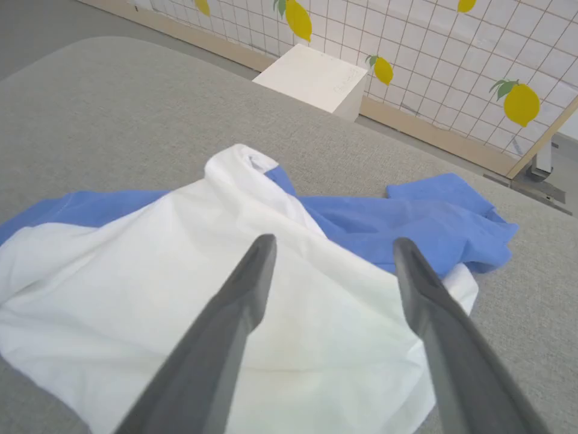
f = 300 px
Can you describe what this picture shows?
Two dark gripper fingers reach over a rumpled white cloth and a blue cloth on a grey surface, with a small white block and a lemon-patterned grid panel behind them.
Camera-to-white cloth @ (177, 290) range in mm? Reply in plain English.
The camera depth at the white cloth @ (177, 290) is 181 millimeters.
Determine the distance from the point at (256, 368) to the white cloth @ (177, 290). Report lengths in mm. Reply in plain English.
Measured in 3D, the distance from the point at (256, 368) to the white cloth @ (177, 290) is 63 millimeters.
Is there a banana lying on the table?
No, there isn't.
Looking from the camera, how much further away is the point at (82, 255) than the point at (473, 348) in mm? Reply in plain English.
Compared with the point at (473, 348), the point at (82, 255) is farther from the lens by 133 millimeters.
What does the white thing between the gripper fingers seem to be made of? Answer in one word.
Fabric
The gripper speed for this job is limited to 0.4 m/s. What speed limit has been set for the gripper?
0.4 m/s
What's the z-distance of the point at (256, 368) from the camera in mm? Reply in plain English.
The point at (256, 368) appears at a camera distance of 166 millimeters.
